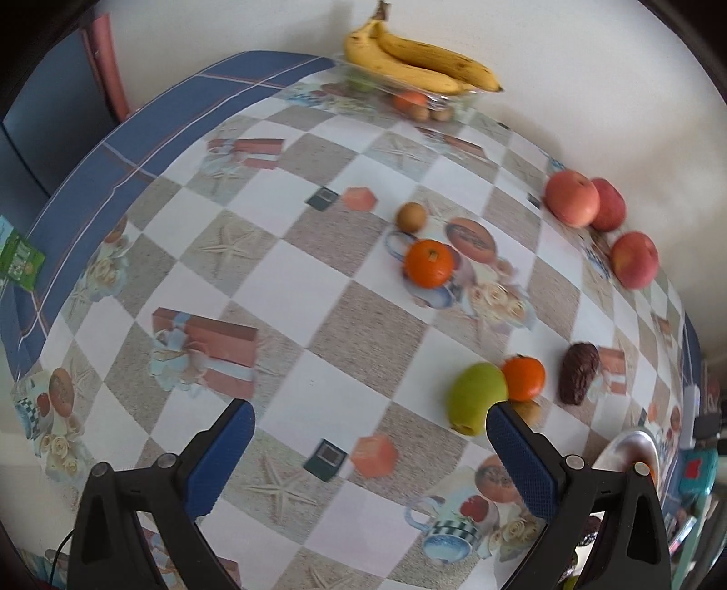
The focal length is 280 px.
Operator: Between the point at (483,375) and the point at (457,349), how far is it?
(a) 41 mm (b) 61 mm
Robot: a
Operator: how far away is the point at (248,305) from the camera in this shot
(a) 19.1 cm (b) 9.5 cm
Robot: a
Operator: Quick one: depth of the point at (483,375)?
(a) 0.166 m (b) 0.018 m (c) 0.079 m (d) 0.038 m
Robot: a
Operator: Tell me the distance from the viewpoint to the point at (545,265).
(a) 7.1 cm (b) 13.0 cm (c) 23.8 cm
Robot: c
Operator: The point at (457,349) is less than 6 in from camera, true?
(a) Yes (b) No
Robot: b
